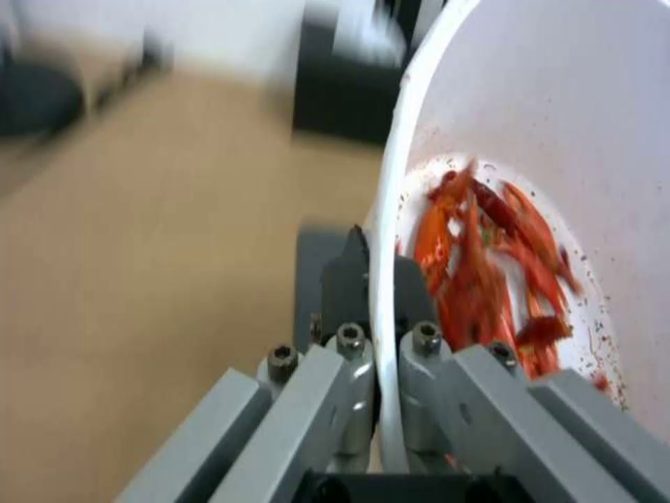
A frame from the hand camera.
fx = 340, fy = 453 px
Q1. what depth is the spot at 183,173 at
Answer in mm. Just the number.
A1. 395

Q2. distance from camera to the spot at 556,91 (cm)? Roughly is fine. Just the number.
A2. 19

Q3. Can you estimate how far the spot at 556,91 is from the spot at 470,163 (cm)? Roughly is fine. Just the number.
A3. 5

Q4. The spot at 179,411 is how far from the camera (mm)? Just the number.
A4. 261

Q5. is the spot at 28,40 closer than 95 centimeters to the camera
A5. yes

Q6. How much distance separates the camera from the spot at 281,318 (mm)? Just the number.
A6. 315

